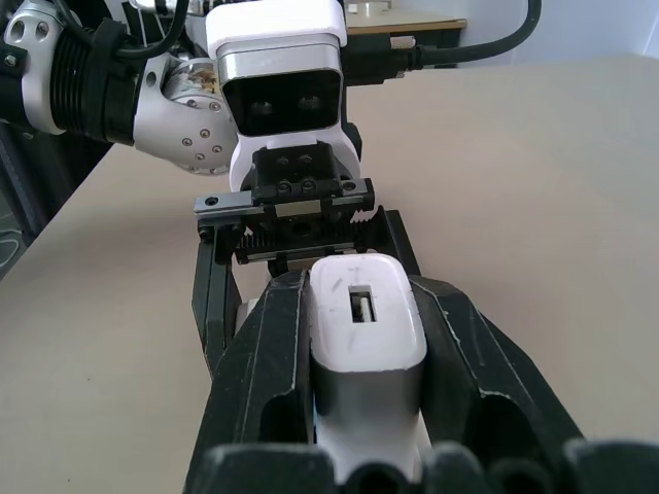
Straight-line distance, the white charger at pixel (365, 319) to the point at (200, 80): 19.7 centimetres.
The scene depth at the white charger at pixel (365, 319) is 8.2 centimetres.
In camera coordinates, the point at (200, 80) has a depth of 22.8 centimetres.
Along the camera's viewing axis, the point at (338, 129) is 18.6 centimetres out.
Taking depth into account, the point at (338, 129) and the point at (296, 291) are 12.3 centimetres apart.
Relative to the camera, the point at (139, 55) sits at a depth of 20.2 centimetres.
